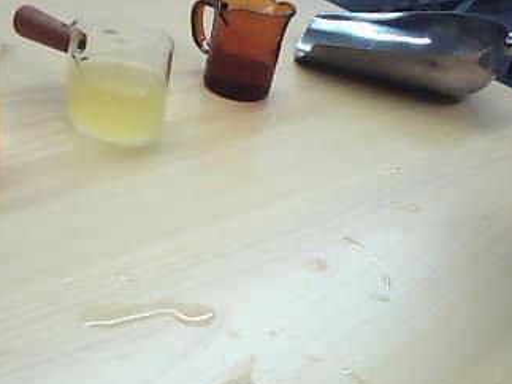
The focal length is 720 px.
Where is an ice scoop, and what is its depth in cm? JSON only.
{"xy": [417, 48], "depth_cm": 56.8}
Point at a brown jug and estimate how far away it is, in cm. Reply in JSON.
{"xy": [244, 42], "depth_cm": 48.9}
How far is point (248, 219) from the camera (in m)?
0.394
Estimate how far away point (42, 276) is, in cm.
32.0
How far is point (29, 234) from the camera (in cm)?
34.3
